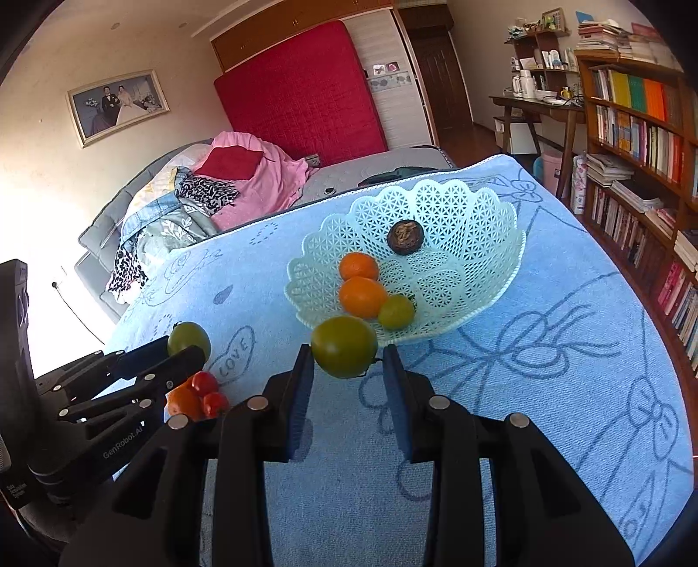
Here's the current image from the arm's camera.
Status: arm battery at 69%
Please estimate how far the basket at [476, 210] lies from the dark round fruit at [405, 236]. Give it in centimetres. No need to be exact.
Answer: 8 centimeters
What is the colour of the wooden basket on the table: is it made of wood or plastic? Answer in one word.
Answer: Plastic
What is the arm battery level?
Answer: It is at 69%.
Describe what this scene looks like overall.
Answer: A robot with black grippers is working at a table covered with a blue patterned cloth in a home. Behind the table are a grey sofa piled with cloths and clothing, a large red panel and a framed wedding picture on the wall. Shelves full of books stand on the right.
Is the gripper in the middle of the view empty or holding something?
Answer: It is holding a round green fruit between its jaws.
